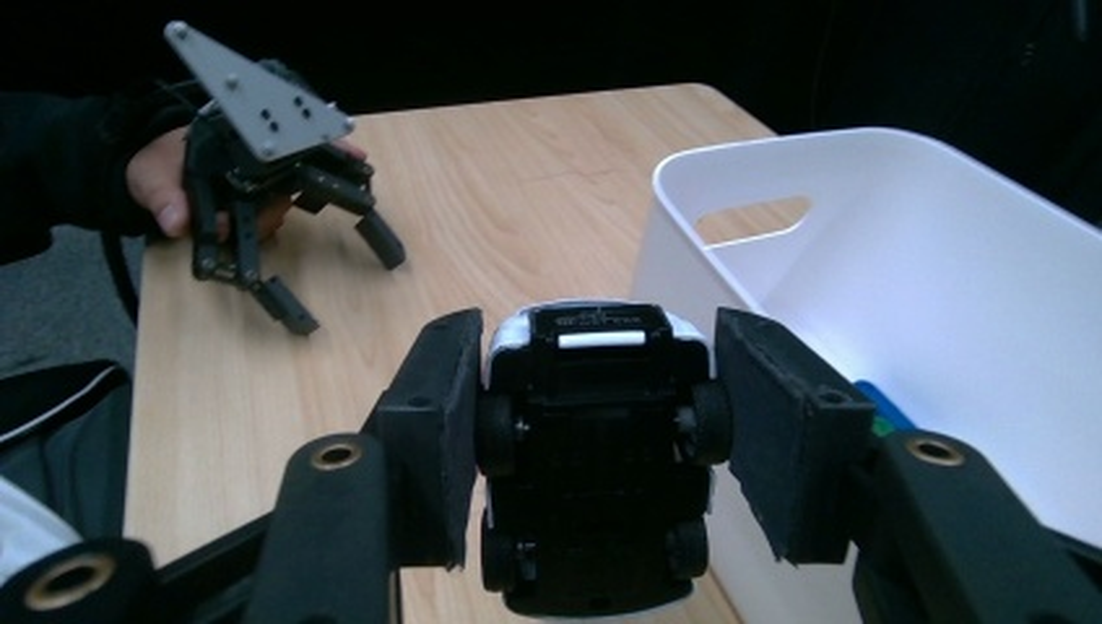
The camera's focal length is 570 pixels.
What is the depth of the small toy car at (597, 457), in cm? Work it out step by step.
True span ≈ 4.0 cm
Edges: (479, 457), (723, 457)
Span in the image = 723 − 479 = 244 px
Distance from the camera = focal length × true span ÷ span in the image = 570 × 4.0 ÷ 244 = 9.3 cm
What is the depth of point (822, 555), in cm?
7.6
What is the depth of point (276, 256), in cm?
39.7
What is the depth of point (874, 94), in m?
1.438
